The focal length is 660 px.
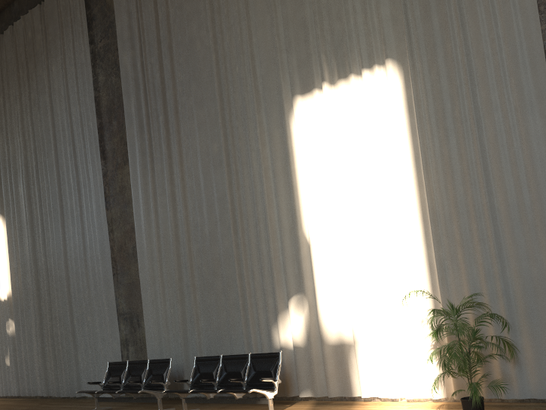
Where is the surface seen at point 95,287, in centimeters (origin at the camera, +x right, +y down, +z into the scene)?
(-357, 166, 1323)

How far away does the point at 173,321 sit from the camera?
11.5 metres

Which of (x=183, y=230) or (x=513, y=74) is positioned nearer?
(x=513, y=74)

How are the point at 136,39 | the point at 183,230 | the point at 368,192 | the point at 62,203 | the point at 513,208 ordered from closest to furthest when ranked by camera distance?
the point at 513,208
the point at 368,192
the point at 183,230
the point at 136,39
the point at 62,203

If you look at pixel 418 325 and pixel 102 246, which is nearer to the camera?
pixel 418 325

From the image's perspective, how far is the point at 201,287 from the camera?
1111cm

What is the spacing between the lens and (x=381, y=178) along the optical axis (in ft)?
28.7

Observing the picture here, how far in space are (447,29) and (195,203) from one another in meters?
5.06

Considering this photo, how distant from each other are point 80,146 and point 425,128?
7945 millimetres

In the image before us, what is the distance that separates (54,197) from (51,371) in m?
3.82

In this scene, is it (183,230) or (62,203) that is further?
(62,203)

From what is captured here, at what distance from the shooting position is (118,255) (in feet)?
42.7

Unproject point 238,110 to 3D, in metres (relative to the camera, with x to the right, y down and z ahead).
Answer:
(-0.55, -1.48, 10.63)

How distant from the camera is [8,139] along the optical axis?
15.9m

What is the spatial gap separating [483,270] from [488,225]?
0.53m

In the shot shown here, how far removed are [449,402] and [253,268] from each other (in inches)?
143

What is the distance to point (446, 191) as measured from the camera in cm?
813

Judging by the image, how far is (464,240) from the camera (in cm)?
790

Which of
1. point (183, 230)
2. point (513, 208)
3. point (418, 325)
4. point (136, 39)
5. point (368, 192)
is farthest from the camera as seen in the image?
point (136, 39)

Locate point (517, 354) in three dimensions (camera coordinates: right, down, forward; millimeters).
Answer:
(2785, 1704, 7423)

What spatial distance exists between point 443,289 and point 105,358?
7627mm

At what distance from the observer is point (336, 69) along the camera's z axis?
935 cm

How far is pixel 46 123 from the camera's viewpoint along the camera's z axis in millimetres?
14682
